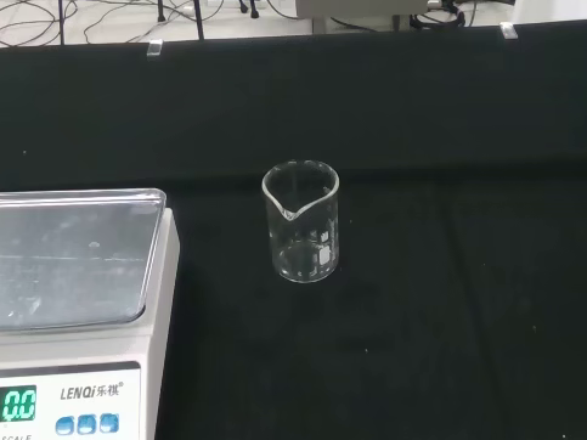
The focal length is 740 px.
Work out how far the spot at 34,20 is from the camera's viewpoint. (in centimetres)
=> The depth is 278.7 cm.
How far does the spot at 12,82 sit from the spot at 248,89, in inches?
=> That's roughly 12.2 in.
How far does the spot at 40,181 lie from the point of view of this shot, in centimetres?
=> It's roughly 82.0 cm from the lens.
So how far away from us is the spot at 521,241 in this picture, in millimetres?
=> Close to 723 mm.
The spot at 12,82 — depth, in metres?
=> Maybe 0.983 m.
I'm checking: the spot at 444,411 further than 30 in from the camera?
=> No
